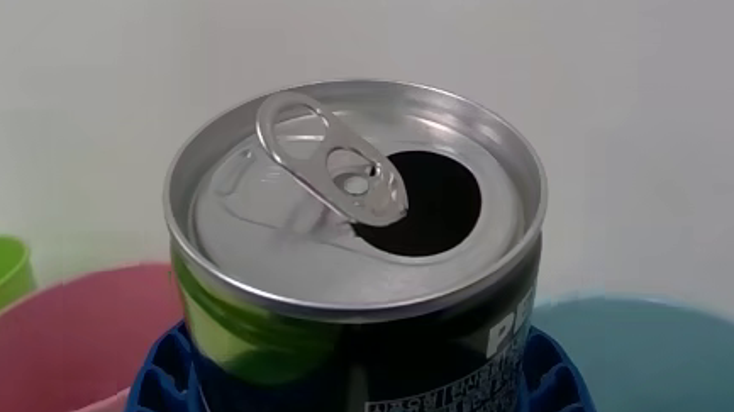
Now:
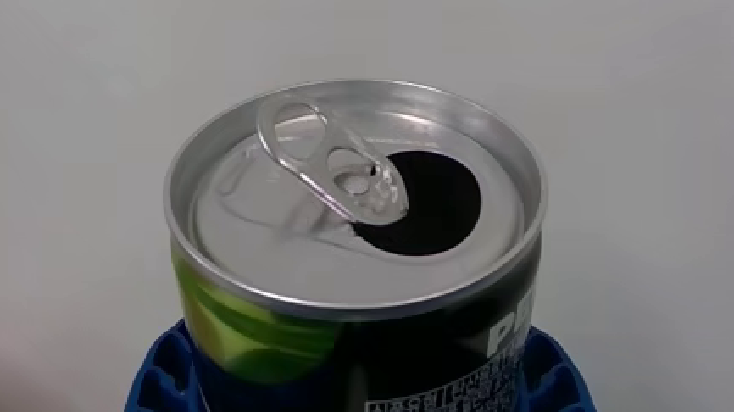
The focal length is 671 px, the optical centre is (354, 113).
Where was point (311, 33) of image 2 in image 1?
[562, 25]
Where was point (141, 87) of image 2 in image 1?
[424, 73]
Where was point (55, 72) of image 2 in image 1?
[356, 65]
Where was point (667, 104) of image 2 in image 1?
out of view
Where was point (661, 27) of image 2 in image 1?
out of view
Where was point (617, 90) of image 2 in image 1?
out of view
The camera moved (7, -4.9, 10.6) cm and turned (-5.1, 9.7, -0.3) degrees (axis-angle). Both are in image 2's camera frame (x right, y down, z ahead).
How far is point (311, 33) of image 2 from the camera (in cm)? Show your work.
Same point in image 1: (562, 25)
Lens distortion: small
Without the rotation = (562, 25) rotated by (5.1, -9.7, 0.3) degrees = (445, -32)
Disparity in x = 445 - 311 = 134 px
Pixels from centre = 445 - 354 = 91 px
Depth = (focal length · move right - pixels from centre · move ahead) / disparity = (671 · 7 - 91 · 10.6) / 134 = (4697 - 964.6) / 134 = 3732.4 / 134 = 27.9 cm
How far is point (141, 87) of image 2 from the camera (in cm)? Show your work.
Same point in image 1: (424, 73)
Lens distortion: small
Without the rotation = (424, 73) rotated by (5.1, -9.7, 0.3) degrees = (311, 13)
Disparity in x = 311 - 141 = 170 px
Pixels from centre = 311 - 354 = -43 px
Depth = (focal length · move right - pixels from centre · move ahead) / disparity = (671 · 7 - (-43) · 10.6) / 170 = (4697 - (-455.8)) / 170 = 5152.8 / 170 = 30.3 cm
